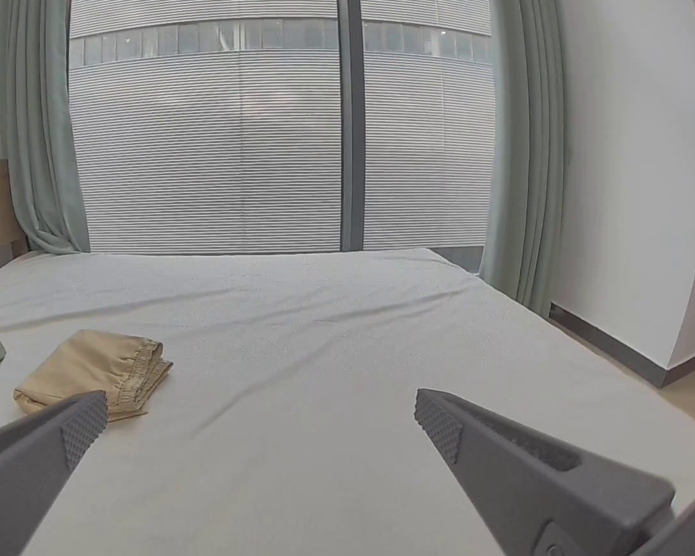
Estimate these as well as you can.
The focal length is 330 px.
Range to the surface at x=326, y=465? 1.5 feet.
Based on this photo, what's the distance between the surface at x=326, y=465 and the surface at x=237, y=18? 5.6 feet.
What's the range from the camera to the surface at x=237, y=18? 4.0 feet.
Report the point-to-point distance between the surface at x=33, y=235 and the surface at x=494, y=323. 5.9 feet.
